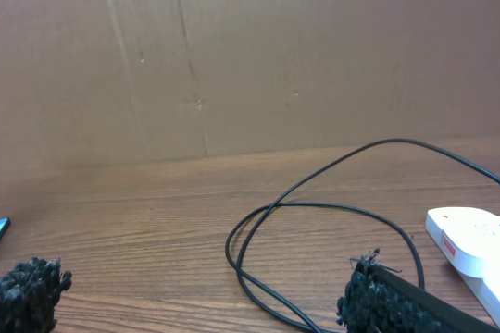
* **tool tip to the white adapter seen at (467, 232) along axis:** 15 centimetres
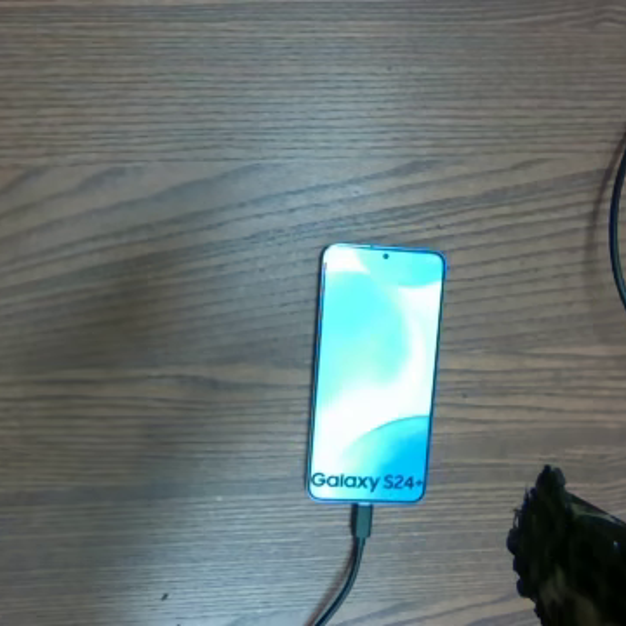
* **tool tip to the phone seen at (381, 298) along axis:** 24 centimetres
